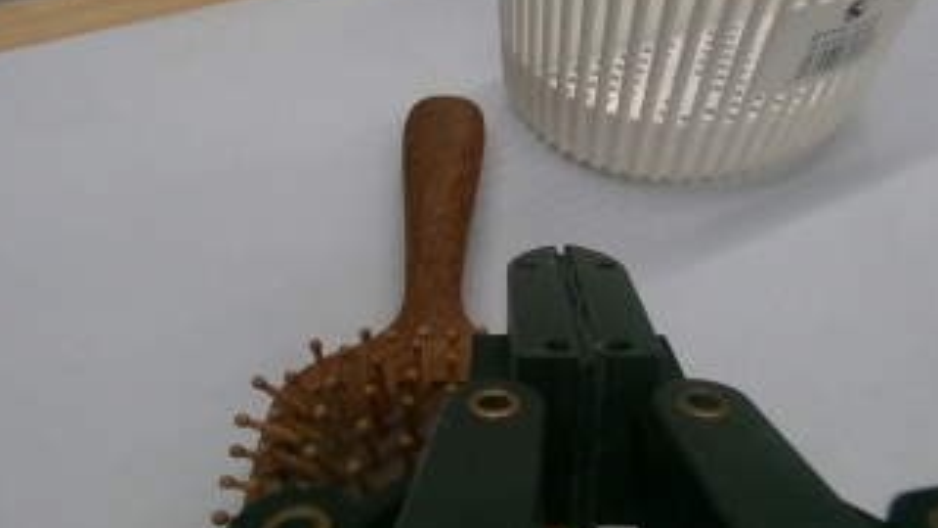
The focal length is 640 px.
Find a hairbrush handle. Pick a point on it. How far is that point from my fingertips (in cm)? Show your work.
Where the fingertips would meet: pixel (551, 306), depth ≈ 11.4 cm
Hairbrush handle: pixel (447, 124), depth ≈ 23.2 cm
Ahead = object depth - fingertip depth = 23.2 - 11.4 = 11.8 cm
Right of the fingertips ≈ -2.8 cm
Down from the fingertips ≈ -5.8 cm
Total distance = √(ahead² + right² + down²) = √(11.8² + (-2.8)² + (-5.8)²) = 13.4 cm
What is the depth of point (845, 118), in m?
0.25
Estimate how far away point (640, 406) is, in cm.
7.7
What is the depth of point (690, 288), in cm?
20.8
